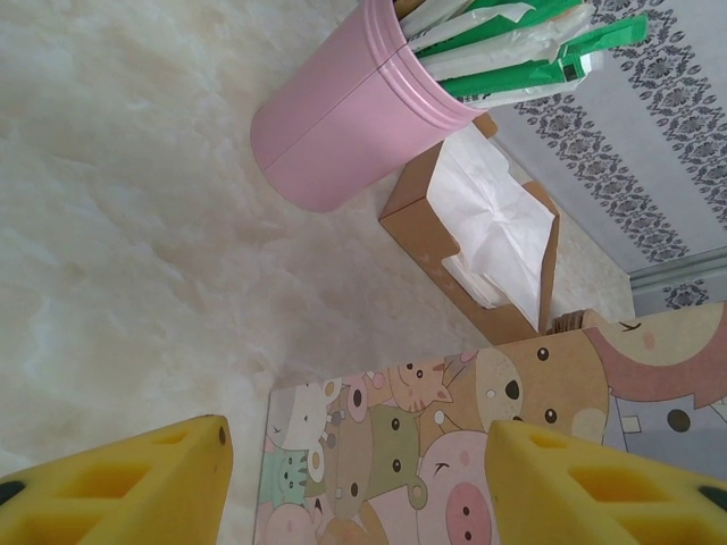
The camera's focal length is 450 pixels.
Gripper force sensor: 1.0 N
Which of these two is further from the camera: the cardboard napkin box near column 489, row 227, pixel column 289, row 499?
cardboard napkin box near column 489, row 227
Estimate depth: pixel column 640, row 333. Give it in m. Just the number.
0.139
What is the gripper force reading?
1.0 N
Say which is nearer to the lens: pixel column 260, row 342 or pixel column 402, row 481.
pixel column 402, row 481
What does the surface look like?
Pale, marble-patterned tabletop
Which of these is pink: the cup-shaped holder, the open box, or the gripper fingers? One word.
Holder
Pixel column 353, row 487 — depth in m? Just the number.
0.215
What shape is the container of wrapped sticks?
Roughly cylindrical
